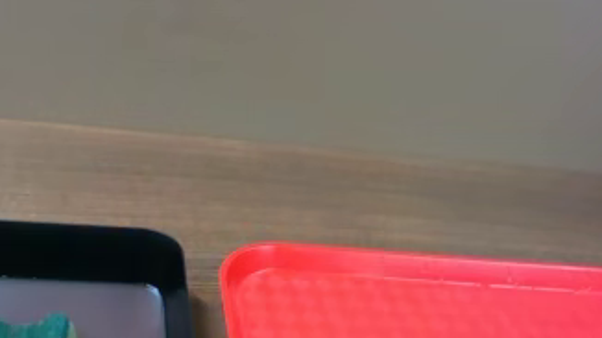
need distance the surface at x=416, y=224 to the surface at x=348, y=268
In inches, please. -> 4.7in
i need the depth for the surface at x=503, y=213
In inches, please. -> 23.3in
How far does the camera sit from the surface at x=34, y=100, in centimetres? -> 55.0cm
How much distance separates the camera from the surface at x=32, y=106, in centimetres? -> 55.3cm
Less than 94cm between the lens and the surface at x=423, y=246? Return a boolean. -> True
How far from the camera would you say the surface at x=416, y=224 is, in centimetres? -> 53.6cm
